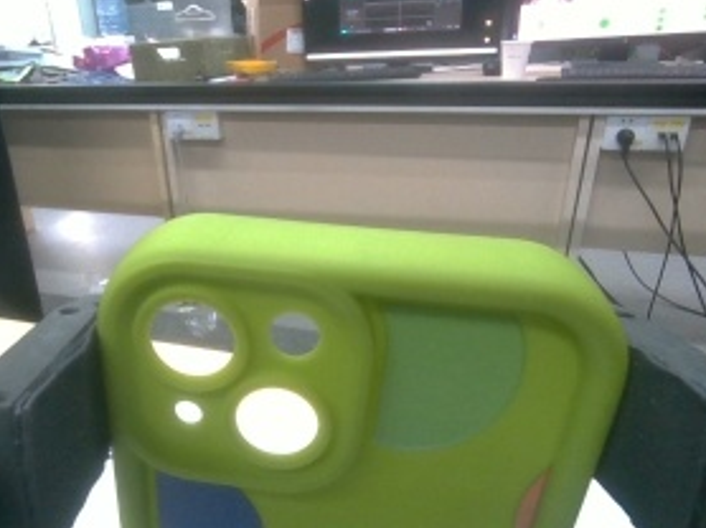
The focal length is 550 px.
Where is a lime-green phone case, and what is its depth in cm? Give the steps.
Location: (359, 453)
Opposite edges: (110, 402), (615, 402)
Span in the image = 615 − 110 = 505 px
Actual span ≈ 7.7 cm
Distance = focal length × actual span ÷ span in the image = 550 × 7.7 ÷ 505 = 8.4 cm
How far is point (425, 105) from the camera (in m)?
1.01
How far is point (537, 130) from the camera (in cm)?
138.9
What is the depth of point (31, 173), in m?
1.90
